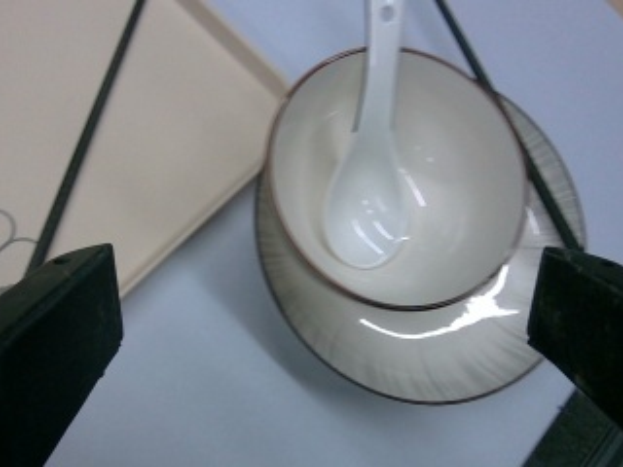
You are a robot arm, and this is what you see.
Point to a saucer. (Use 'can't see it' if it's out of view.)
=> column 421, row 359
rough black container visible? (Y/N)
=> N
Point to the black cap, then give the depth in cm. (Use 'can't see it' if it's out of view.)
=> can't see it
